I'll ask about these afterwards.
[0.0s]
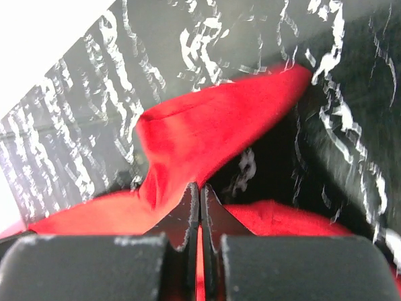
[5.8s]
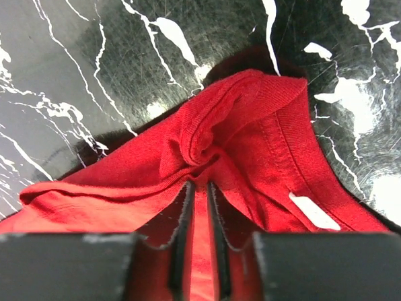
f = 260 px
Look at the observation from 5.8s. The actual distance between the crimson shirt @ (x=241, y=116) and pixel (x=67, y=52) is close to 10.9 cm.
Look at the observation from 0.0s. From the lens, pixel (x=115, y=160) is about 38.2 cm away.
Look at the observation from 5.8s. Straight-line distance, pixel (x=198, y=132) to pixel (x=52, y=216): 17.6 cm.
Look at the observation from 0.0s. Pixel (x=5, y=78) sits 42.2 cm from the camera.
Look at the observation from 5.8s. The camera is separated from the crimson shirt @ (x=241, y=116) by 13.0 cm.
